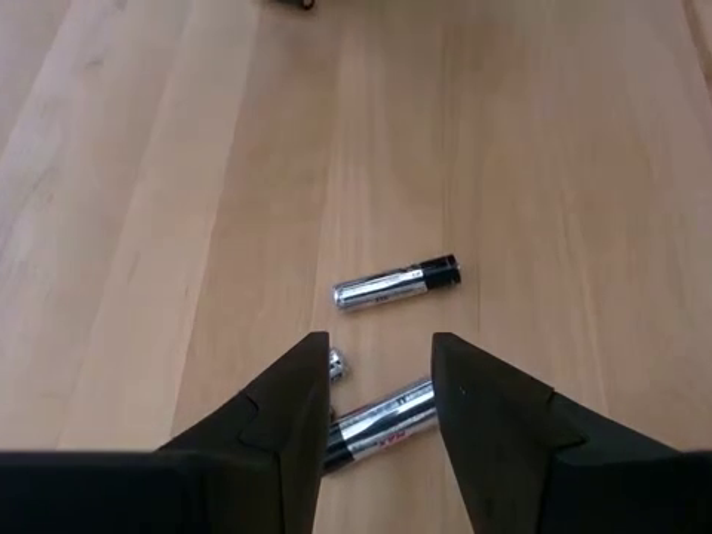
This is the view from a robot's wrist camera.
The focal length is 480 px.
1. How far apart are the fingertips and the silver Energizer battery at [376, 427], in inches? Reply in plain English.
Estimated at 1.7 in.
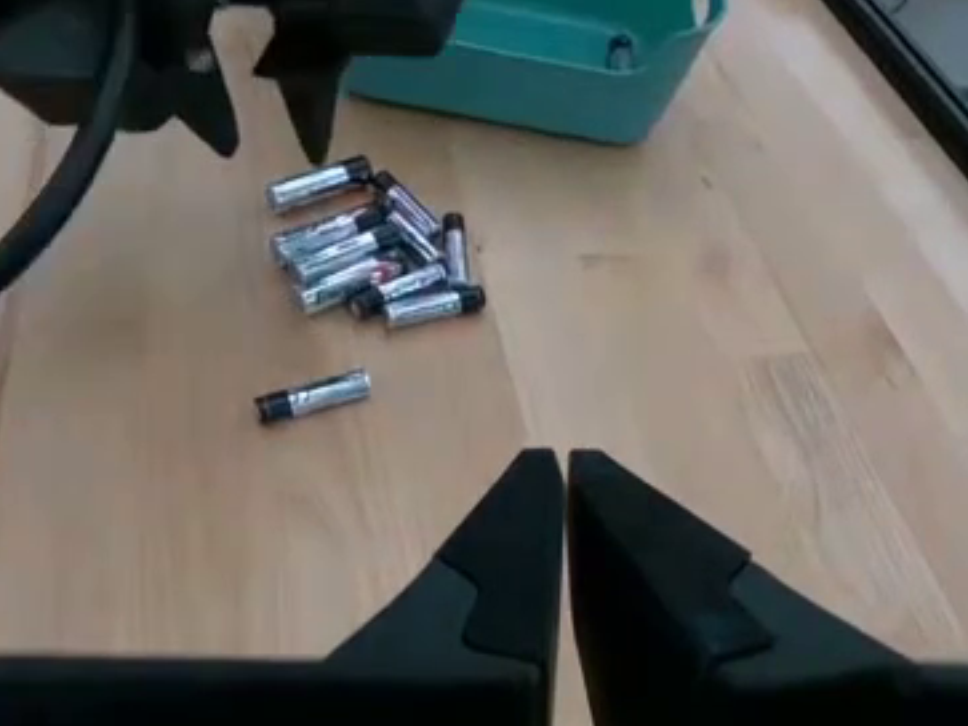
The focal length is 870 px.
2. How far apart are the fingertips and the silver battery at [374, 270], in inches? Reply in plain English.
Estimated at 10.3 in.
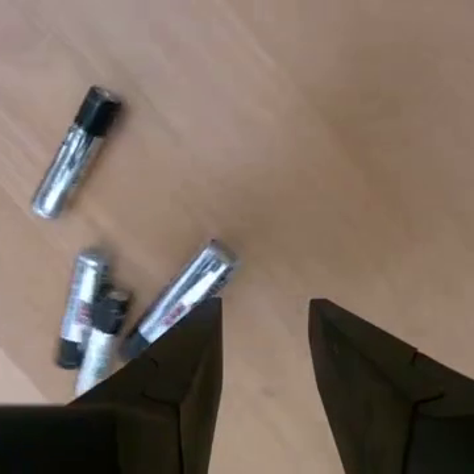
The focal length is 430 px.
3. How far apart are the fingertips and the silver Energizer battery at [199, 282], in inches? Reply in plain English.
Estimated at 1.2 in.
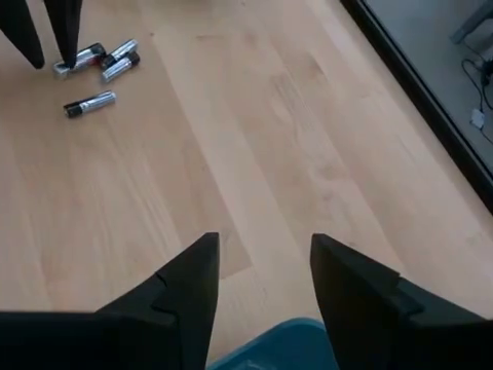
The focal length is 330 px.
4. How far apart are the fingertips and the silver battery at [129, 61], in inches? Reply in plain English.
Estimated at 10.5 in.
